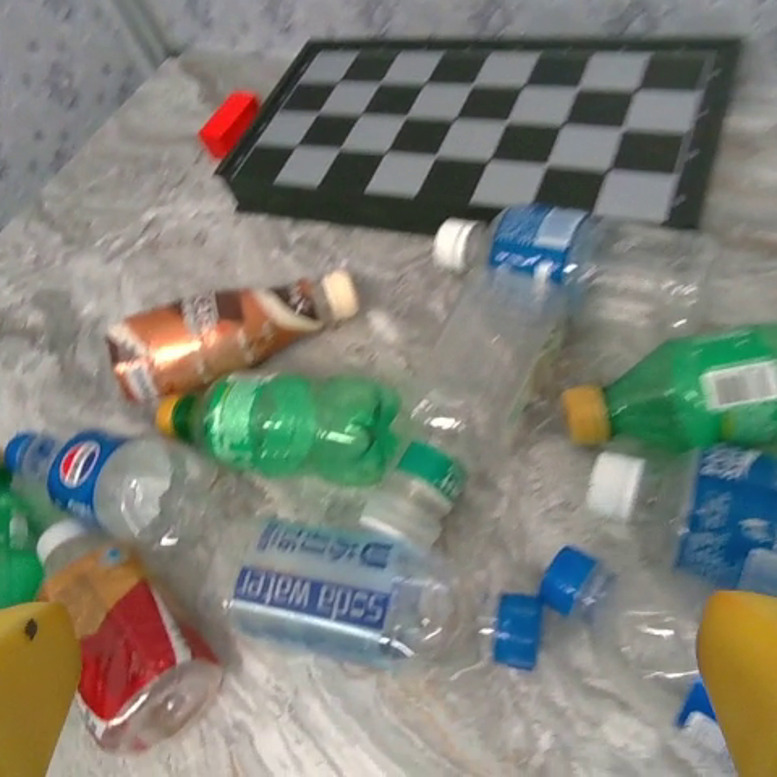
The white bottle cap at [617, 473], length end to end? 0.030 meters.
Edge to edge, how wide is the white bottle cap at [617, 473]? 0.021 meters.
